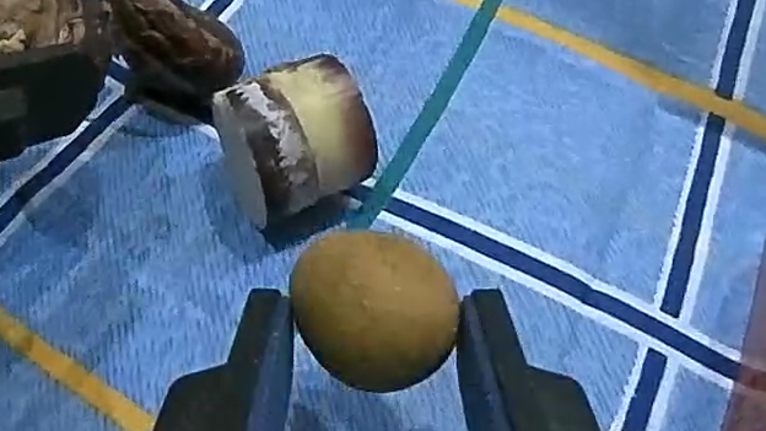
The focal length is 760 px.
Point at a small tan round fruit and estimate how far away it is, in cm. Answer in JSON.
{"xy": [370, 294], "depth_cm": 11.0}
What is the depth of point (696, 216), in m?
0.187
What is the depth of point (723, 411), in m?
0.149
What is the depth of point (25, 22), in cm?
14.1
